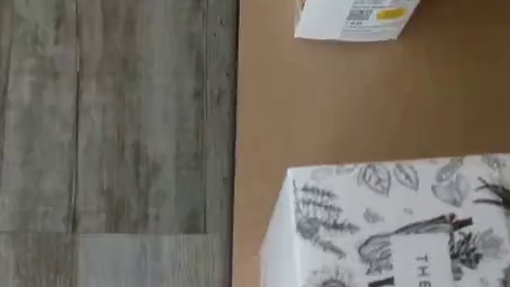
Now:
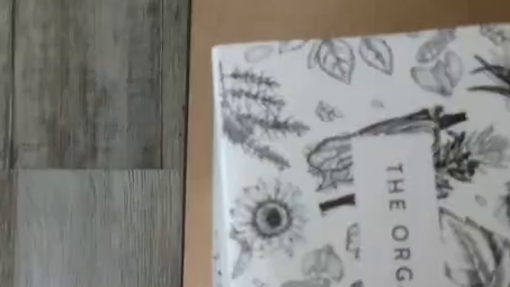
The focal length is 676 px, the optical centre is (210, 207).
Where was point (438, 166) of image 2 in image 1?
[453, 257]
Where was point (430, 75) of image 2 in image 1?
[445, 191]
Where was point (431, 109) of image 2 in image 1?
[447, 216]
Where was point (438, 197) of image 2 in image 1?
[454, 280]
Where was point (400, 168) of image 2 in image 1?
[425, 258]
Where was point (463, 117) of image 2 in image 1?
[470, 222]
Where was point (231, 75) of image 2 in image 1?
[302, 189]
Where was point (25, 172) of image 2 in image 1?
[85, 236]
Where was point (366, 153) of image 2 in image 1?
[401, 247]
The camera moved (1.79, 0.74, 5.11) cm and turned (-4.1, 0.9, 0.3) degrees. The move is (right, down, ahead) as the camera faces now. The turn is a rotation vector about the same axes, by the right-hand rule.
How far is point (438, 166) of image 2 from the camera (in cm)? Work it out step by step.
Match in image 1: (453, 257)
Lens distortion: small
With the camera's turn undone = (453, 257) rotated by (4.1, -0.9, -0.3) degrees = (441, 207)
Disparity in y = 207 - 166 = 41 px
Pixels from centre = 207 - 207 = 0 px
Depth = (focal length * move down - pixels from centre * move ahead) / disparity = (676 * 0.74 - 0 * 5.11) / 41 = (500.24 - 0) / 41 = 500.24 / 41 = 12.2 cm
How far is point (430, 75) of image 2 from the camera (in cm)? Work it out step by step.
Match in image 1: (445, 191)
Lens distortion: small
With the camera's turn undone = (445, 191) rotated by (4.1, -0.9, -0.3) degrees = (434, 141)
Disparity in y = 141 - 75 = 66 px
Pixels from centre = 141 - 207 = -66 px
Depth = (focal length * move down - pixels from centre * move ahead) / disparity = (676 * 0.74 - (-66) * 5.11) / 66 = (500.24 - (-337.26)) / 66 = 837.5 / 66 = 12.7 cm
